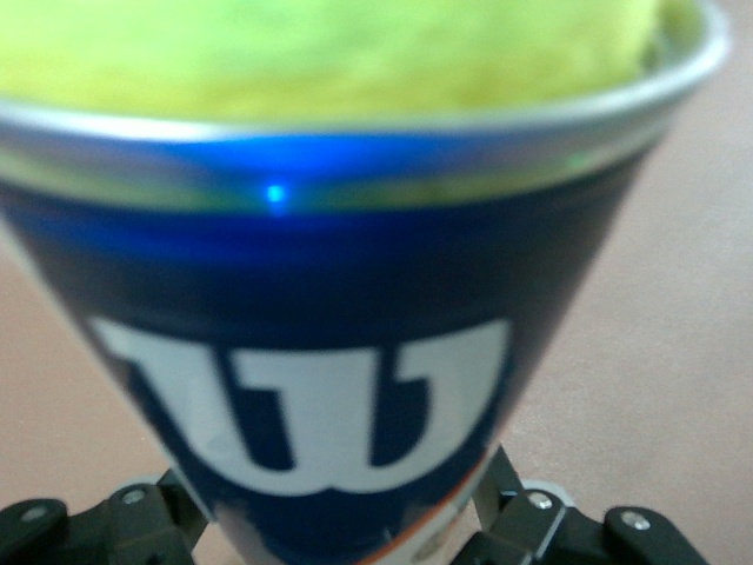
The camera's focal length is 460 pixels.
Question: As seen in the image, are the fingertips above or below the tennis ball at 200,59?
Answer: below

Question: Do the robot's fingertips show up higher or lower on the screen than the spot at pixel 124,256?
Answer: lower

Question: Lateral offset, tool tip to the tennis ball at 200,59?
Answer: 9.3 centimetres left

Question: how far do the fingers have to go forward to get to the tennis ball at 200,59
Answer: 11.1 centimetres

